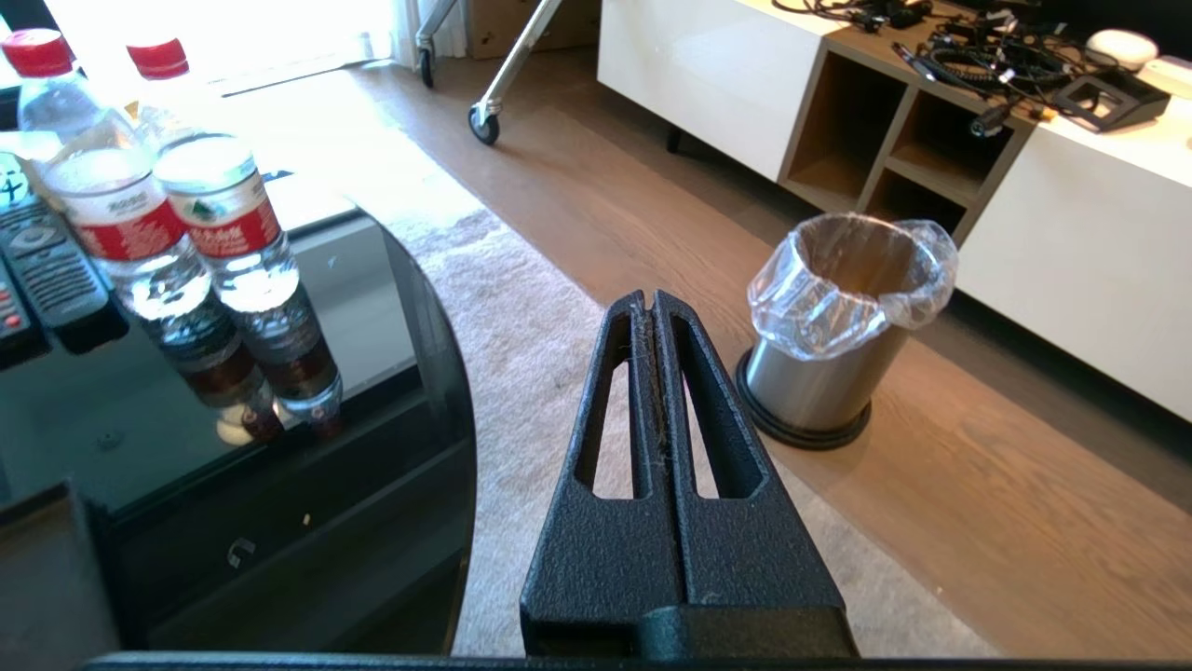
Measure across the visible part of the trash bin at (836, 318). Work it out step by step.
Real size ≈ 21.6 cm
Edges: (762, 269), (894, 356)
Size in the image = sqrt((894 - 762)^2 + (356 - 269)^2) = 158 px
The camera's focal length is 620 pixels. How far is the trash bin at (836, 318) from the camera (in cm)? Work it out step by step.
Depth = focal length * real size / size in the image = 620 * 21.6 / 158 = 84.8 cm
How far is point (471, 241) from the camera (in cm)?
128.5
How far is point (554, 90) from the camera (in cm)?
181.6
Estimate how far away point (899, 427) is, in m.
1.02
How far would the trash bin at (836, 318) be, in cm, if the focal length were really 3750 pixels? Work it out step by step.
Depth = focal length * real size / size in the image = 3750 * 21.6 / 158 = 512.7 cm
